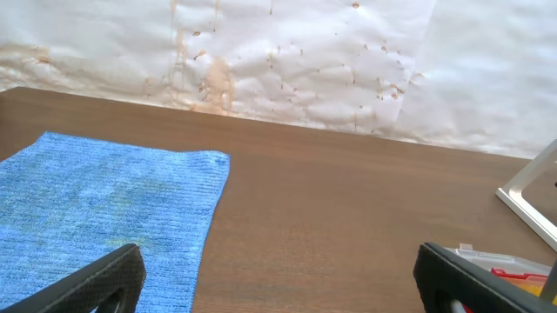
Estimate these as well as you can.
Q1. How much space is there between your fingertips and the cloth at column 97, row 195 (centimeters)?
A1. 32.6 cm from the fingertips.

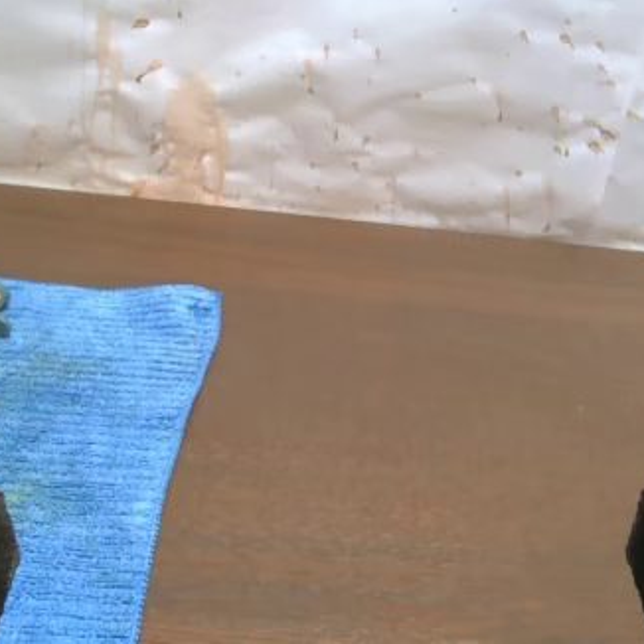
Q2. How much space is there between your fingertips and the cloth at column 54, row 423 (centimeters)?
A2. 28.0 cm from the fingertips.

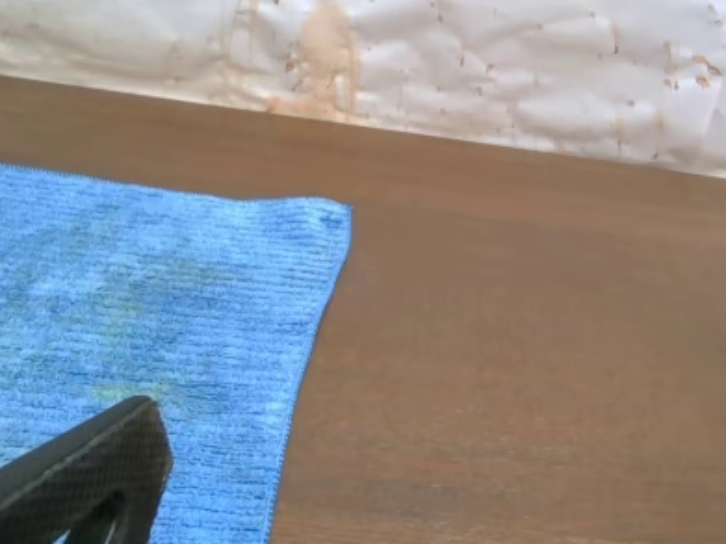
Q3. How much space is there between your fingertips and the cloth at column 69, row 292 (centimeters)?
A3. 32.6 cm from the fingertips.

